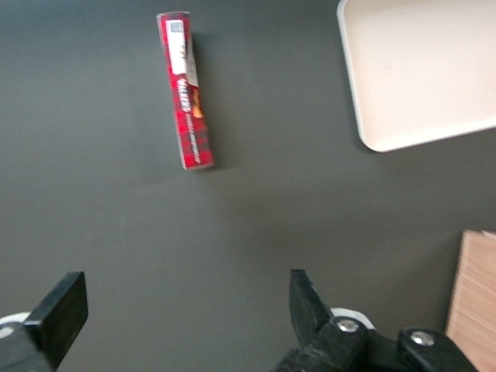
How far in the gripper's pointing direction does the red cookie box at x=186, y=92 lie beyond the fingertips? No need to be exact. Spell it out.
Three hundred fifty-two millimetres
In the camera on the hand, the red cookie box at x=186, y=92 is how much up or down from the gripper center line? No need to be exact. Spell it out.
Up: ninety-three millimetres
